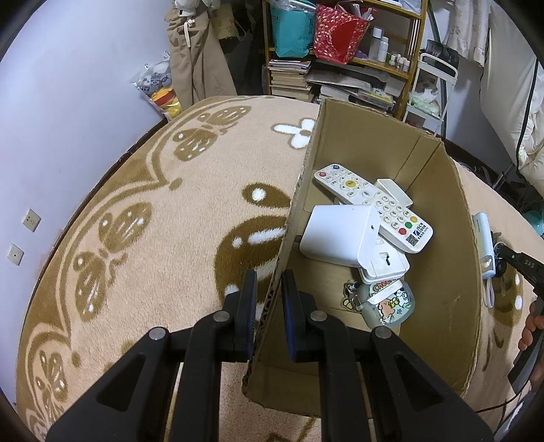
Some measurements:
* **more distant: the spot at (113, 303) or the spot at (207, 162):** spot at (207, 162)
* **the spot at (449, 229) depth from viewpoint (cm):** 13.3
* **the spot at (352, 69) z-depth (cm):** 71.7
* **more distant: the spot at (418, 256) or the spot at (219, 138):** spot at (219, 138)
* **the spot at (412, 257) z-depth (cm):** 17.9
